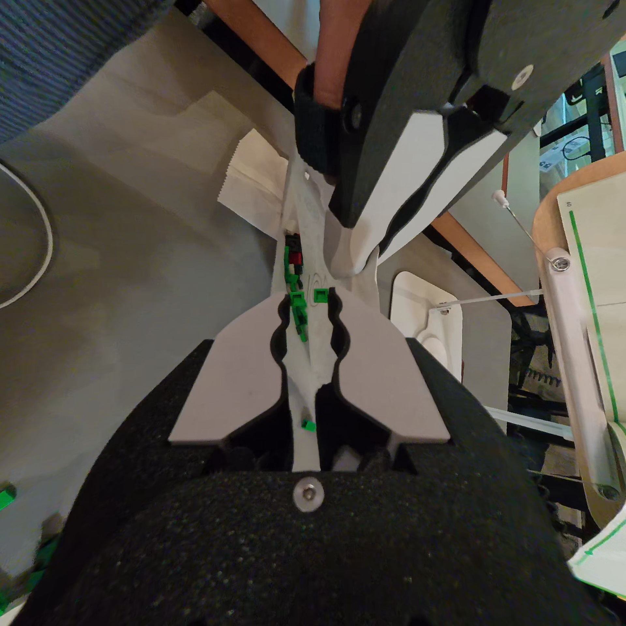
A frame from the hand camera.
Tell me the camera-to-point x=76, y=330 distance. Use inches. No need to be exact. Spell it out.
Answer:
Seven inches
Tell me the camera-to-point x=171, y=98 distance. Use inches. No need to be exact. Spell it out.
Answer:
Nine inches
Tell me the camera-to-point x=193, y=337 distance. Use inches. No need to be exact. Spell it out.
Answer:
Eight inches
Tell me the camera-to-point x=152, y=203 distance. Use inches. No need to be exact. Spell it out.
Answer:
Eight inches
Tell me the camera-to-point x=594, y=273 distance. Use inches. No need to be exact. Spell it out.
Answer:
Eight inches
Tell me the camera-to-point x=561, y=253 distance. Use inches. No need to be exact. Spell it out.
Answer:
Nine inches
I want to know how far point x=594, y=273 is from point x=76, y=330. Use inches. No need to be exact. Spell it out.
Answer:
Fifteen inches
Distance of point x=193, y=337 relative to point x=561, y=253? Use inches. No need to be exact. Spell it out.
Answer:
Twelve inches
